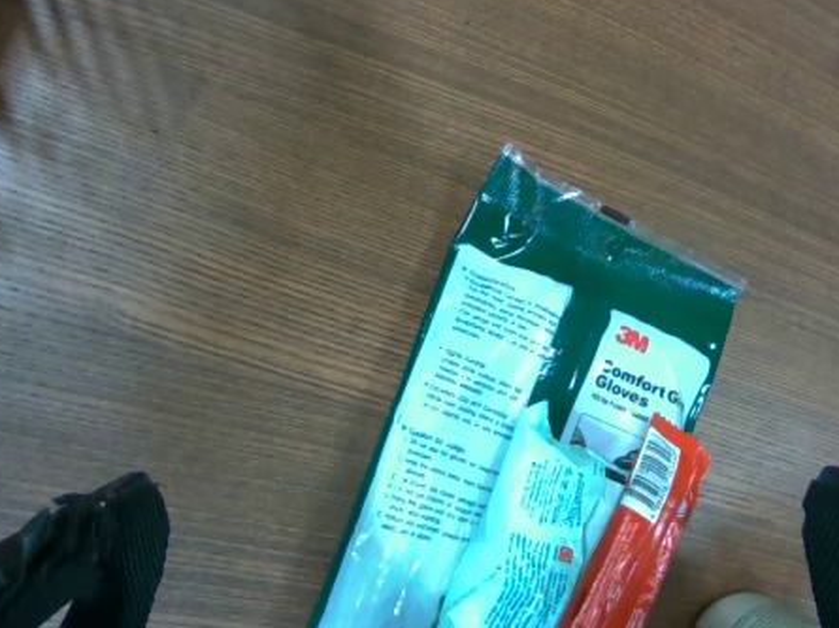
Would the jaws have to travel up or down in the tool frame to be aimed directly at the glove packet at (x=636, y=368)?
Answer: down
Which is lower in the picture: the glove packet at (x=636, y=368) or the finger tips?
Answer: the finger tips
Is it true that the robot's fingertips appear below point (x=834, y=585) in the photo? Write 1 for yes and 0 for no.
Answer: 0
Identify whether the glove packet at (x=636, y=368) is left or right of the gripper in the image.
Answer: right
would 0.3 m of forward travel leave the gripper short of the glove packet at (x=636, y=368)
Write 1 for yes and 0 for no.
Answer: 0
